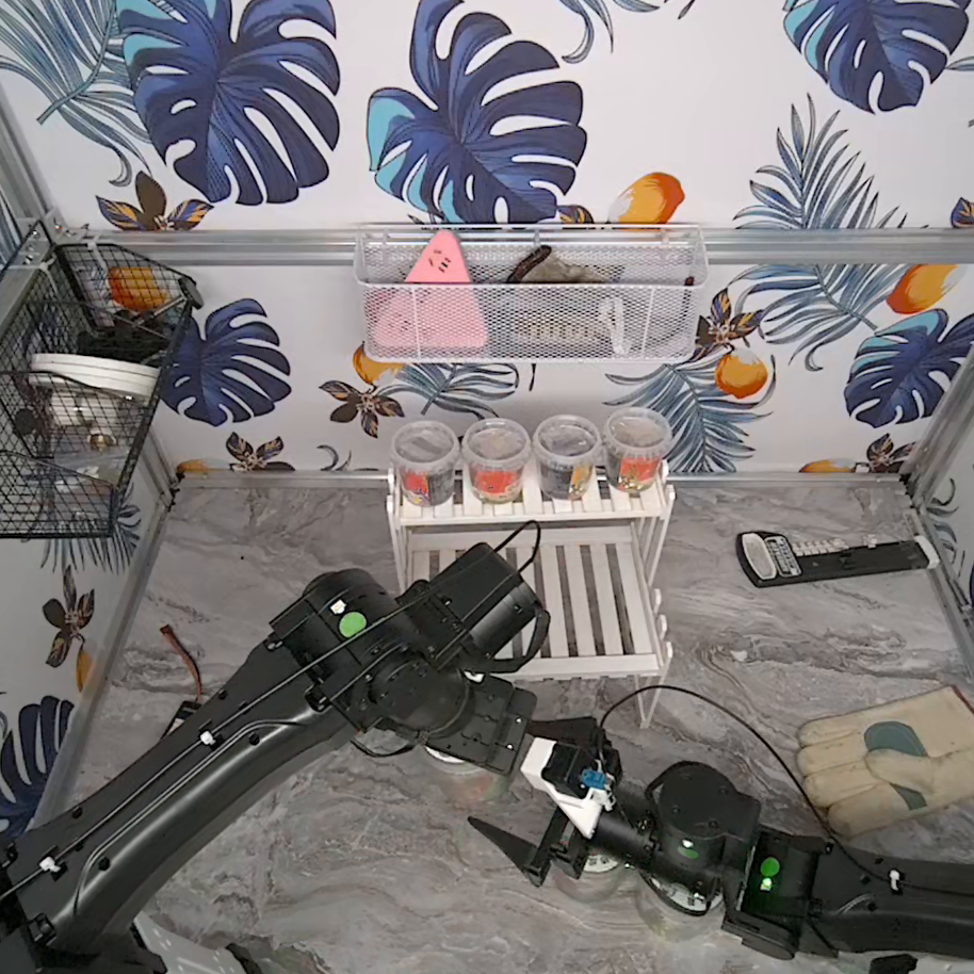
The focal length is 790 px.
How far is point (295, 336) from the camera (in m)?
1.086
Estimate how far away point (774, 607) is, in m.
1.093
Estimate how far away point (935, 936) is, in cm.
51.4
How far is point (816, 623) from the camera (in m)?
1.073
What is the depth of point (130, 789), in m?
0.417
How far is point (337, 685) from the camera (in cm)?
42.2
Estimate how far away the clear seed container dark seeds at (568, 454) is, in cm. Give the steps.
Endpoints: (568, 410), (568, 498)
True size ≈ 9.0 cm
Size in pixels = 498 - 410 = 88 px
Depth = focal length × true size / size in pixels = 790 × 9.0 / 88 = 80.8 cm
